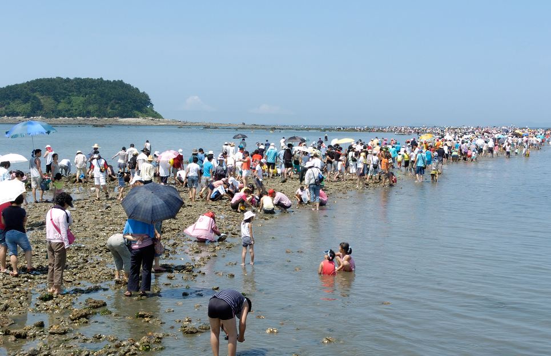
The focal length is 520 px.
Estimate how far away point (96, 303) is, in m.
8.406
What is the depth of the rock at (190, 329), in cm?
758.2
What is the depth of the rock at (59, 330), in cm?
735.2
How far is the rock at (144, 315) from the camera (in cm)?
808.6
